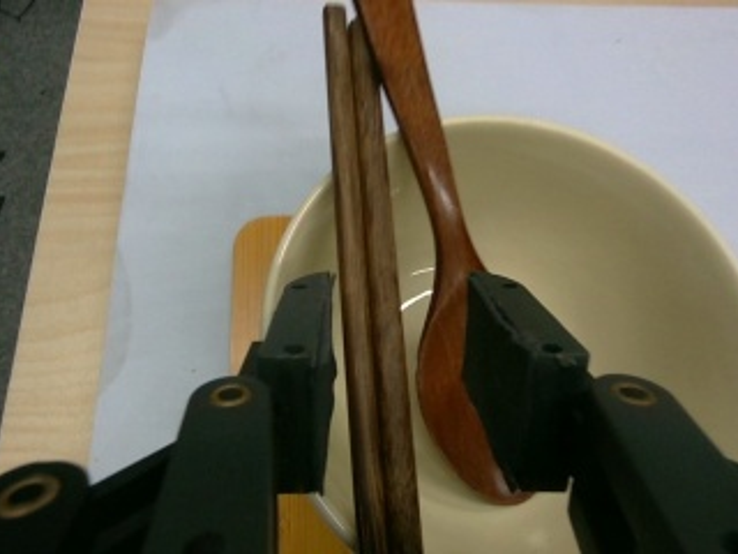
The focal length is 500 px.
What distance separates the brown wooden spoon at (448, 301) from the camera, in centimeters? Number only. 13.8
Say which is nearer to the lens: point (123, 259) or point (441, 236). point (441, 236)
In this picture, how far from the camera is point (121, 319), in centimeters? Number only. 17.8
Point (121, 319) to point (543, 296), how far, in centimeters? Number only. 14.9
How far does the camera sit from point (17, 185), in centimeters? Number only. 90.9
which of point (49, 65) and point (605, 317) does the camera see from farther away point (49, 65)
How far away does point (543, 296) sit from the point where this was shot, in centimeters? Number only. 17.2
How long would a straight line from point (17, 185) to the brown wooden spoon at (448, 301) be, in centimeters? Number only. 104.0
